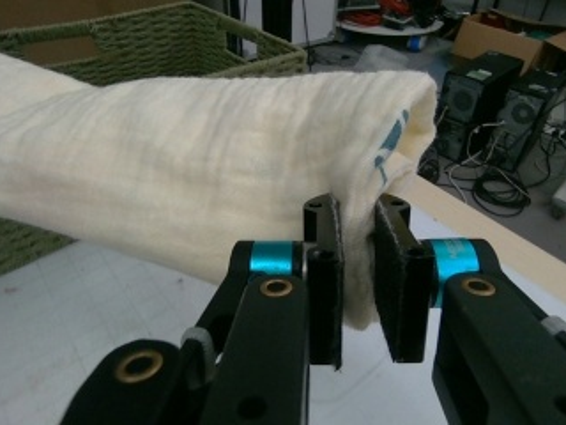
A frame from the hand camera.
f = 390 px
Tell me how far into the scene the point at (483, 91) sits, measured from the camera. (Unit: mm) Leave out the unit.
1387

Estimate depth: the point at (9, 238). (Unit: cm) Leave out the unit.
33.4

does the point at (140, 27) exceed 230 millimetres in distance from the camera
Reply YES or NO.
YES

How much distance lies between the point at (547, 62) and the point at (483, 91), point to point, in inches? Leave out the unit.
41.0

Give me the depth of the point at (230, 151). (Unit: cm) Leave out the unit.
13.2

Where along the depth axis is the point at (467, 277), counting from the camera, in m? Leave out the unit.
0.067

